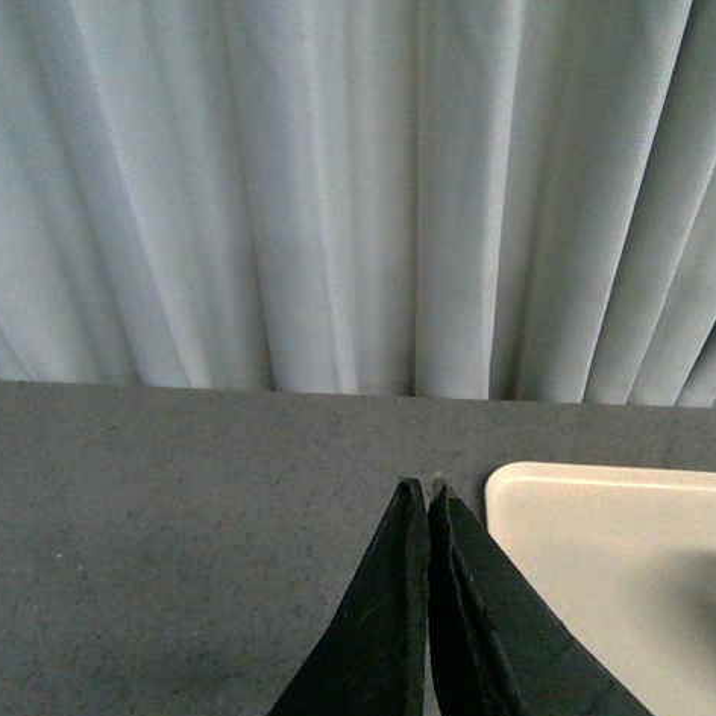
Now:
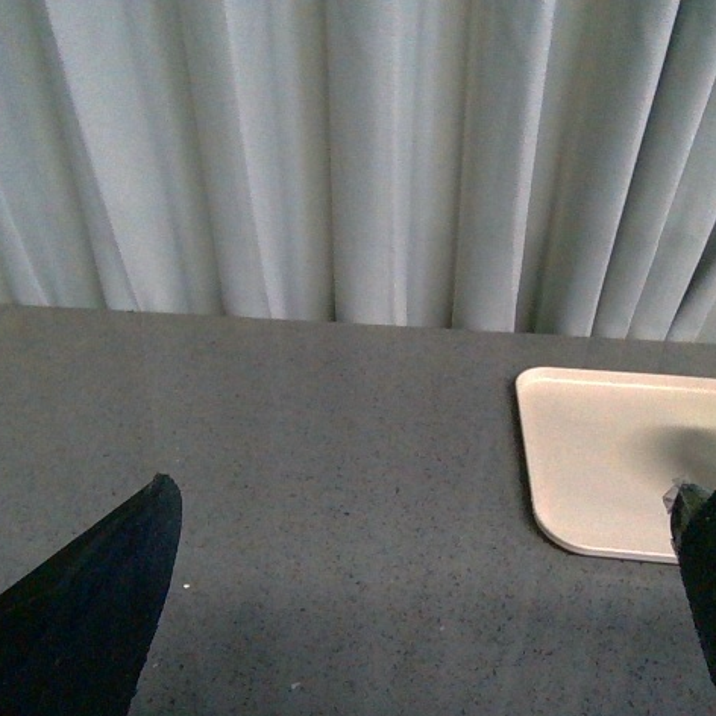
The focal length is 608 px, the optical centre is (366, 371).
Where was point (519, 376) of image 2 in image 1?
[490, 478]
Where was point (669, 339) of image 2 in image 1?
[680, 404]
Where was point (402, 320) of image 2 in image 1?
[351, 388]
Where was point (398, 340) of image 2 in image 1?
[343, 417]
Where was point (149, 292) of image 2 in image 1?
[41, 358]
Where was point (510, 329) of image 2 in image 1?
[483, 397]
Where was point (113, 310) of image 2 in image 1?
[0, 381]
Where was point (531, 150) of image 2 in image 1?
[500, 184]
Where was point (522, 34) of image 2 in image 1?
[481, 31]
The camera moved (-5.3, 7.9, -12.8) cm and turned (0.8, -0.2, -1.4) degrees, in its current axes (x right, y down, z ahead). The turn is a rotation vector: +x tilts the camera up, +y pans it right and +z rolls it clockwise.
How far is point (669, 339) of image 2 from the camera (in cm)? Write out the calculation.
In image 1: (680, 404)
Lens distortion: small
With the camera's turn undone = (680, 404) rotated by (-0.8, 0.2, 1.4) degrees = (682, 420)
Shift in y = 420 - 339 = 81 px
Pixels from centre = 420 - 371 = 49 px
Depth = (focal length * move down - pixels from centre * move ahead) / shift = (608 * 7.9 - 49 * (-12.8)) / 81 = (4803.2 - (-627.2)) / 81 = 5430.4 / 81 = 67.0 cm
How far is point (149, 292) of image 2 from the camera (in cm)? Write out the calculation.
In image 1: (41, 358)
Lens distortion: small
With the camera's turn undone = (41, 358) rotated by (-0.8, 0.2, 1.4) degrees = (44, 359)
Shift in x = 44 - 149 = -105 px
Pixels from centre = 44 - 366 = -322 px
Depth = (focal length * move right - pixels from centre * move ahead) / shift = (608 * (-5.3) - (-322) * (-12.8)) / (-105) = (-3222.4 - 4121.6) / (-105) = -7344 / (-105) = 69.9 cm
